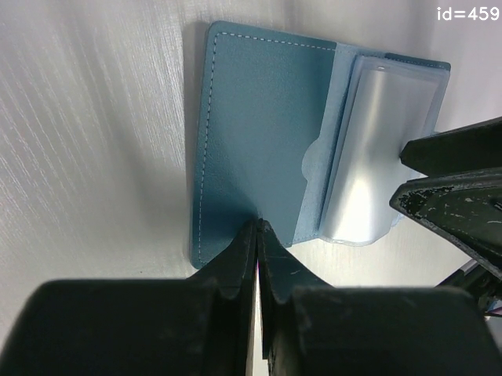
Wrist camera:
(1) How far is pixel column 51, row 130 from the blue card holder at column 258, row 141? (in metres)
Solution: Best guess: 0.075 m.
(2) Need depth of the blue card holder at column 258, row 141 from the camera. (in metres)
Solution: Approximately 0.132 m.
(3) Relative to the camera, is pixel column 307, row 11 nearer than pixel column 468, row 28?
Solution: yep
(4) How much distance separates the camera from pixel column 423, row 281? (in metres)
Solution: I'd estimate 0.291 m.
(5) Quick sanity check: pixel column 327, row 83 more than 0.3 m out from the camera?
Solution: nope
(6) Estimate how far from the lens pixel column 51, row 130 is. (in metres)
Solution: Estimated at 0.094 m.
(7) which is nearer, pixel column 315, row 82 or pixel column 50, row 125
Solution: The nearer one is pixel column 50, row 125.
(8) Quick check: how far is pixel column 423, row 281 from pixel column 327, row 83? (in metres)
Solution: 0.241 m
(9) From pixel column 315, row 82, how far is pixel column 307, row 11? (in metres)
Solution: It comes to 0.028 m.
